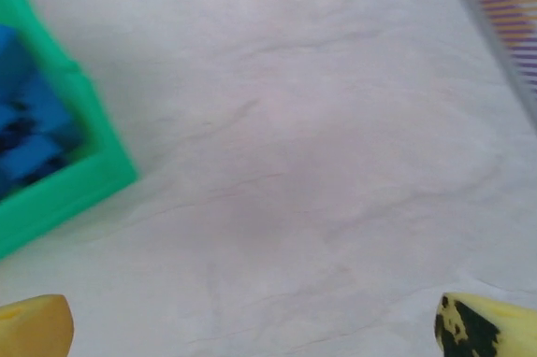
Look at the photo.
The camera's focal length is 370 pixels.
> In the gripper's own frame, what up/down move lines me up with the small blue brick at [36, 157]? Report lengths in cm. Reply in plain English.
For the arm to point straight at the small blue brick at [36, 157], its up/down shift in the gripper frame is 2.1 centimeters down.
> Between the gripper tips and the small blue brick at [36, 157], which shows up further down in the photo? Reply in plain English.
The gripper tips are further down in the photo.
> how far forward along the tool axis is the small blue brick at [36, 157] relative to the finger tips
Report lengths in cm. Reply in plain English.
In the gripper's forward direction, the gap from the tips to the small blue brick at [36, 157] measures 14.7 centimeters.
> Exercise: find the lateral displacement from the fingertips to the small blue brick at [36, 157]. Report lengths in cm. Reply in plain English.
The arm's lateral step to align the jaws with the small blue brick at [36, 157] is 13.7 centimeters left.
